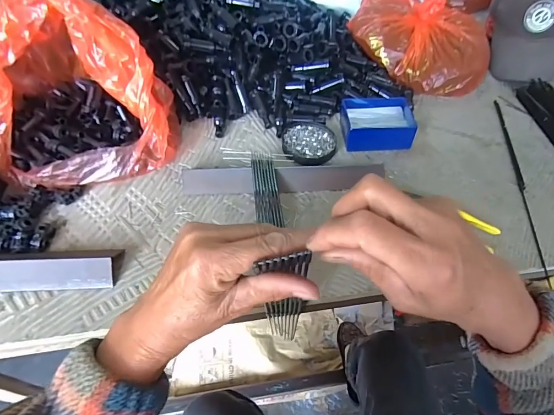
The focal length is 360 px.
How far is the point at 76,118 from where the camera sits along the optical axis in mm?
571

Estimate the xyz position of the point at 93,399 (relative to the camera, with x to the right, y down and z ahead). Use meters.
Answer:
(-0.099, 0.107, 0.213)

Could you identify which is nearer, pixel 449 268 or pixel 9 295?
pixel 449 268

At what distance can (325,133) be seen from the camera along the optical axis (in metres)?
0.586

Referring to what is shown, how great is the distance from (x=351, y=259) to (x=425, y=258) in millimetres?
44

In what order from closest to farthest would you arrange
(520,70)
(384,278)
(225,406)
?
(384,278) → (225,406) → (520,70)

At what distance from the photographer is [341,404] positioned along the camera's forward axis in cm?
103.8

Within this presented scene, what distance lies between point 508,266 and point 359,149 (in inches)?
14.86

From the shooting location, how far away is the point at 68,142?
54.1cm

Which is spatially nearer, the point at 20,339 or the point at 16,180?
the point at 20,339

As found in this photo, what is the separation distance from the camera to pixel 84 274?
0.435 meters

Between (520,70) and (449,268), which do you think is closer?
(449,268)

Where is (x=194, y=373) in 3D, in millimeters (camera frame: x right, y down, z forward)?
(-221, 464, 1030)

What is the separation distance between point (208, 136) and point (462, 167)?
41.5cm

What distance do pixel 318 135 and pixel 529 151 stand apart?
1.235ft

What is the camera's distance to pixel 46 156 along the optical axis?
53.5cm

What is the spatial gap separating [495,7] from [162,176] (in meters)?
0.752

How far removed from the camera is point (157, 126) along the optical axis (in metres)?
0.535

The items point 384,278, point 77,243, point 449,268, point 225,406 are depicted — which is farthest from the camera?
point 225,406

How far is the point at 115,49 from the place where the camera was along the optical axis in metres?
0.502

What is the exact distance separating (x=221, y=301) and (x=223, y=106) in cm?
45.4

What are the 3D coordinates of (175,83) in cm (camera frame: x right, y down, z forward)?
(-15.0, -19.1, 59.4)

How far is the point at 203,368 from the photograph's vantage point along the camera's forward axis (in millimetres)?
1031
